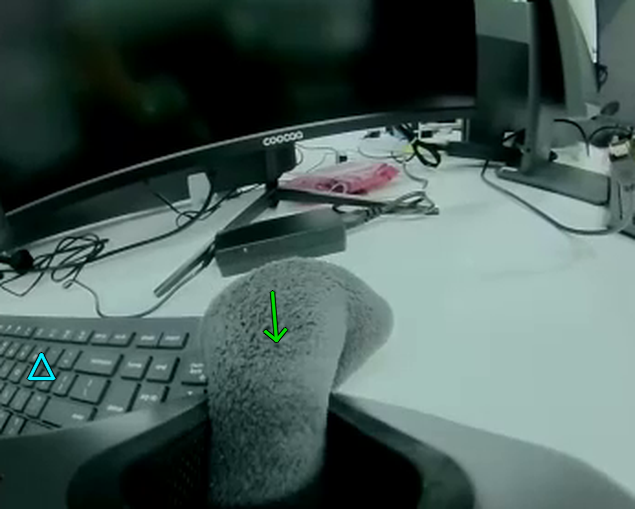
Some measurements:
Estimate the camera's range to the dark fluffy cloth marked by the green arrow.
About 3.2 in.

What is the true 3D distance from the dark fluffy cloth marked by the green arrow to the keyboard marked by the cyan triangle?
About 7.7 in.

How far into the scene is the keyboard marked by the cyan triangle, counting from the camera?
About 5.2 in.

